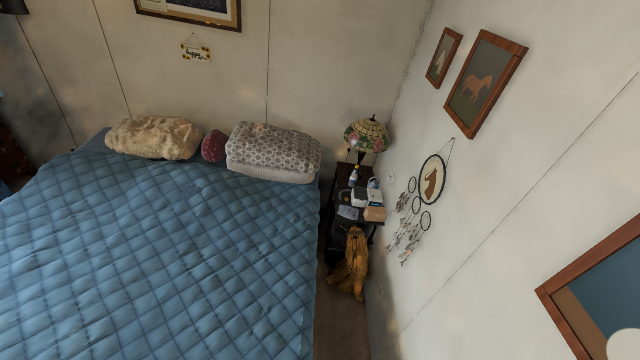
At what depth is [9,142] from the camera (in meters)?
2.451

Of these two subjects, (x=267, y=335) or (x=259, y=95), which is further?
(x=259, y=95)

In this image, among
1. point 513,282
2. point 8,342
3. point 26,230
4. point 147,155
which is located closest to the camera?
point 513,282

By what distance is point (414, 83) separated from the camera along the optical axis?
1869mm

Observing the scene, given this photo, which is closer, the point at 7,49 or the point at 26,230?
the point at 26,230

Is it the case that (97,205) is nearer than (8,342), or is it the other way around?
(8,342)

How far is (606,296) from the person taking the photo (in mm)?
568

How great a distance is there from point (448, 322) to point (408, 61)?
1756mm

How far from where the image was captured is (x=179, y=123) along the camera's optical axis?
2123 mm

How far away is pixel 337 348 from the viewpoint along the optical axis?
195.1 centimetres

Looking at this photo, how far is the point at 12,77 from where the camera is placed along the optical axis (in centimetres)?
217.1

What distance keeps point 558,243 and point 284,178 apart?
169.5 centimetres

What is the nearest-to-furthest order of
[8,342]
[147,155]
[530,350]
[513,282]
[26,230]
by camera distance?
[530,350], [513,282], [8,342], [26,230], [147,155]

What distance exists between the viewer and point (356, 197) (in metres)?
2.048

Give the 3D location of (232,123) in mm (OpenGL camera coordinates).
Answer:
(-799, 516, -2378)

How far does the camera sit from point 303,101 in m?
2.223

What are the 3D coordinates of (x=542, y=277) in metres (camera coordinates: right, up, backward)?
(0.627, -0.275, -0.734)

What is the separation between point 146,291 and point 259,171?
1050 mm

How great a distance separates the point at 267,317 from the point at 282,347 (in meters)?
0.163

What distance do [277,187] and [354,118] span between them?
3.012 ft

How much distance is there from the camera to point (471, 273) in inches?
40.04

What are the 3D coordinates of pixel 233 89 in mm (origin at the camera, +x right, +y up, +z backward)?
(-723, 757, -2176)

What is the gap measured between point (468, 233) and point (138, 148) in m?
2.206
